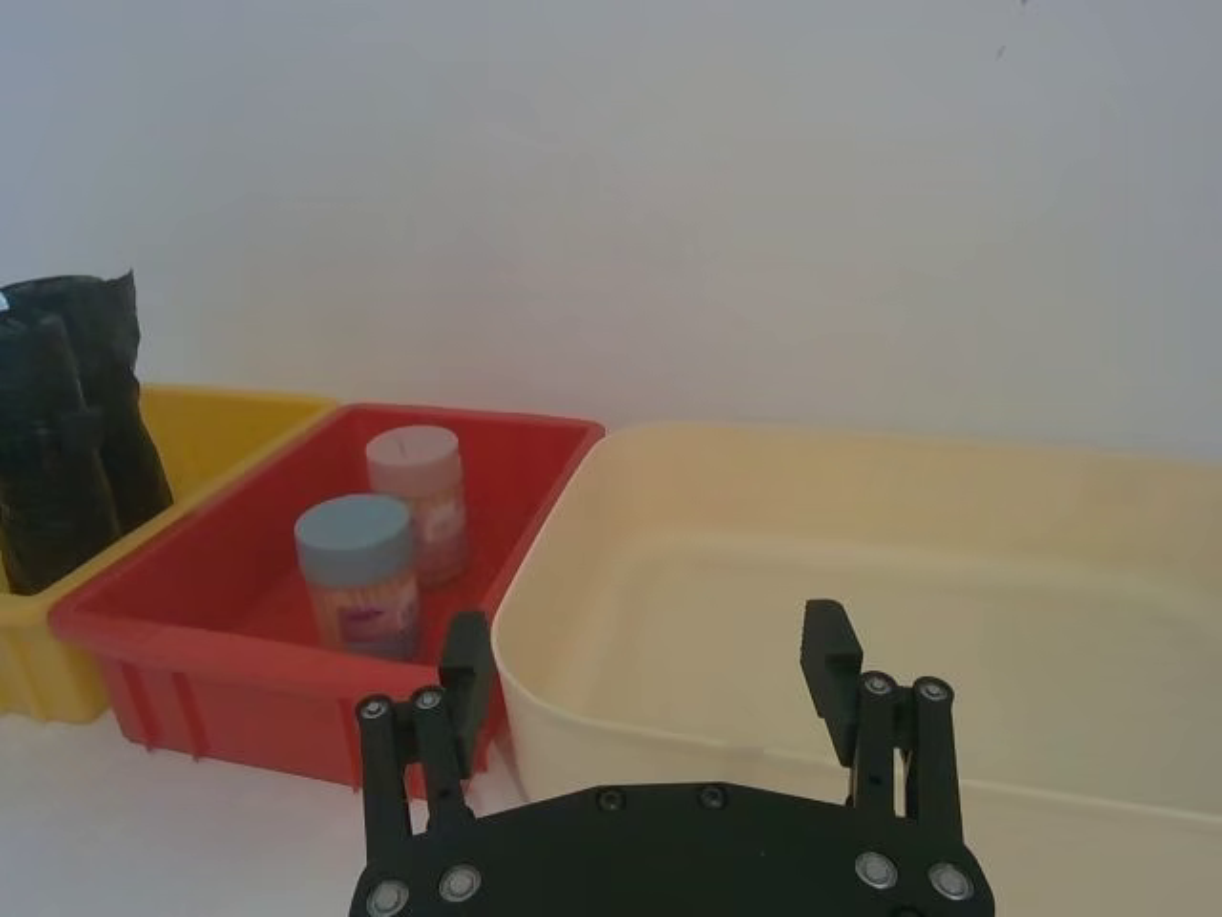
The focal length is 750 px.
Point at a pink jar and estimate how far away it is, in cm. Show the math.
Pixel: (413, 459)
Edges: (411, 426), (424, 582)
Apparent span = √((424 - 411)² + (582 - 426)²) = 157 px
Real span ≈ 8.5 cm
Distance from the camera = focal length · real span / apparent span = 750 · 8.5 / 157 = 40.6 cm
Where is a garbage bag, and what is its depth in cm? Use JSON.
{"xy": [96, 306], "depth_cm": 38.9}
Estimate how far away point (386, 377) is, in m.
0.577
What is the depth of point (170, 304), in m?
0.602
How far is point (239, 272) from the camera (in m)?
0.582
